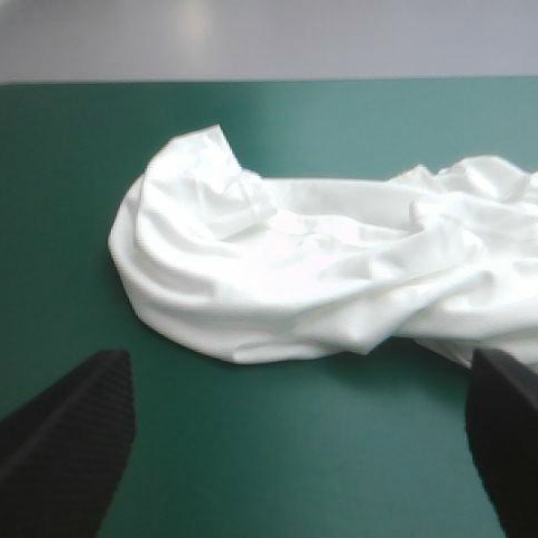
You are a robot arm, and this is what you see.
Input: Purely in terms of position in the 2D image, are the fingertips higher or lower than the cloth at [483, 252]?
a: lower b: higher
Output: a
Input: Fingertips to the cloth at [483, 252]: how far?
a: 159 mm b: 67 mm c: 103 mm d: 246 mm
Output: d
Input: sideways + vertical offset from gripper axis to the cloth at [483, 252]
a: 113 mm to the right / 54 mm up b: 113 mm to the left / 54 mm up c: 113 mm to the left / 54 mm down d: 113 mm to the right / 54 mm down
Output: d
